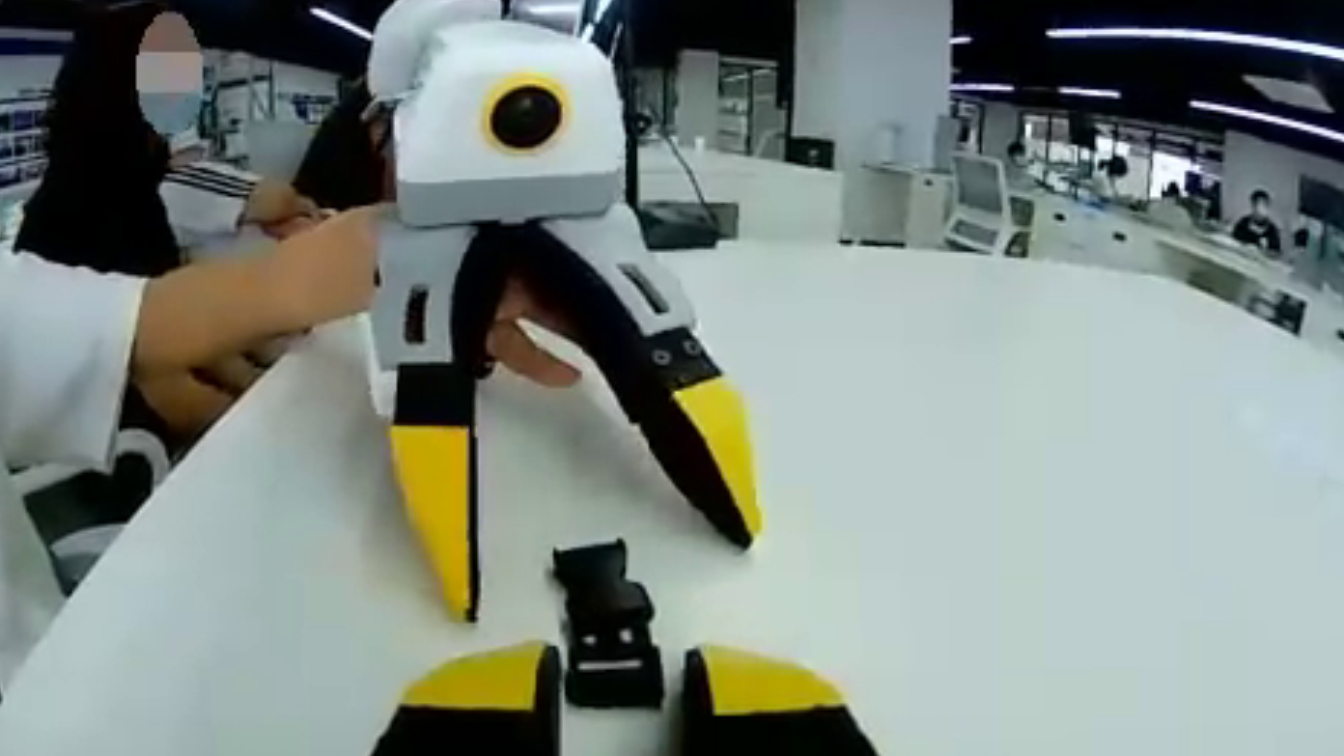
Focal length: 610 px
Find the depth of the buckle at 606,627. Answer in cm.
13.1
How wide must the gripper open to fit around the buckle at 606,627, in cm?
1.9
